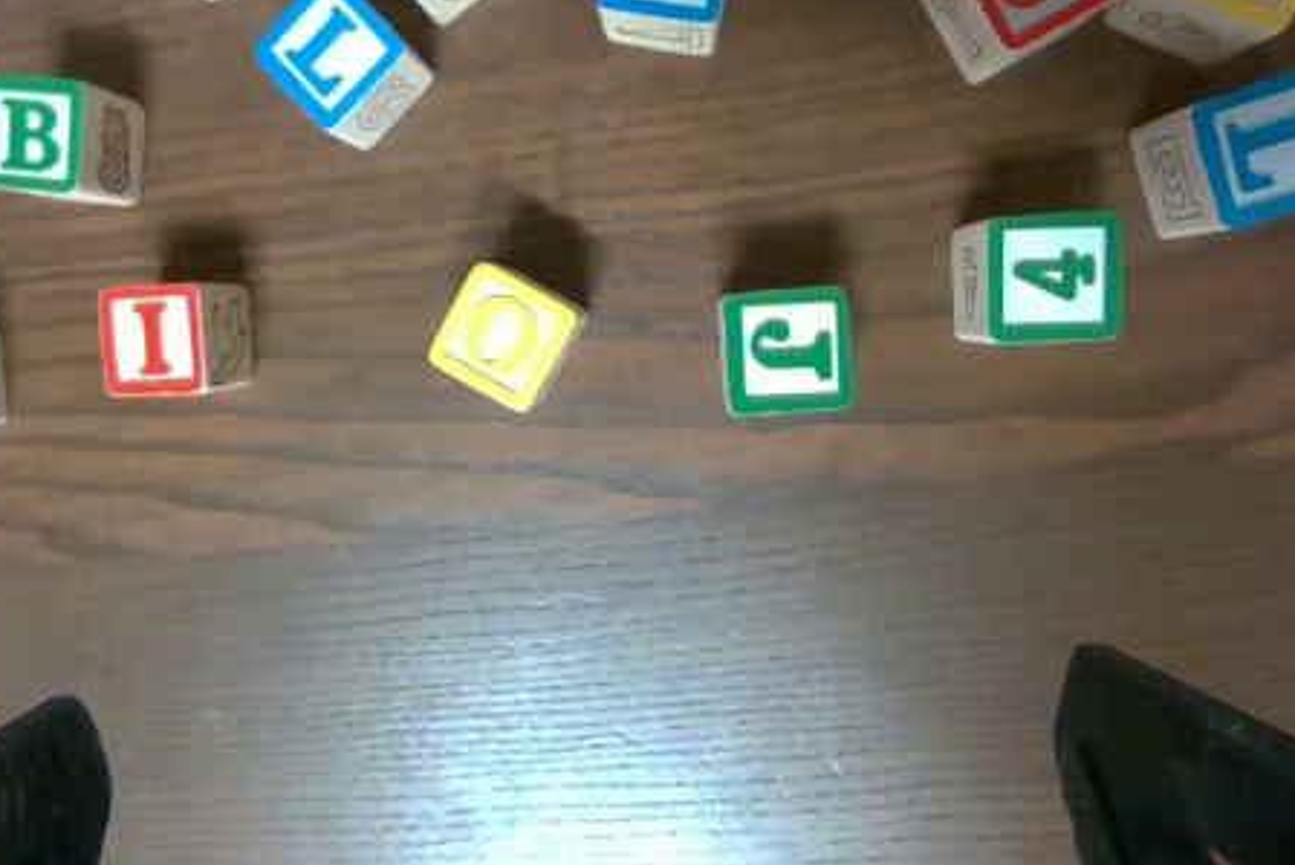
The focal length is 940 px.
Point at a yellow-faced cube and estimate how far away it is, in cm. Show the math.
Pixel: (513, 325)
Edge pixels: (451, 306), (560, 367)
Size in the image = √((560 - 451)² + (367 - 306)²) = 125 px
Actual size ≈ 3.2 cm
Depth = focal length × actual size / size in the image = 940 × 3.2 / 125 = 24.1 cm
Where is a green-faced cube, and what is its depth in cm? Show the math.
Pixel: (1039, 282)
Edge pixels: (1034, 218), (1040, 342)
Size in the image = √((1040 - 1034)² + (342 - 218)²) = 124 px
Actual size ≈ 2.9 cm
Depth = focal length × actual size / size in the image = 940 × 2.9 / 124 = 22.0 cm
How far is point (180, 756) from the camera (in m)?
0.30
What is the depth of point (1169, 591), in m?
0.25
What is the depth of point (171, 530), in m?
0.29
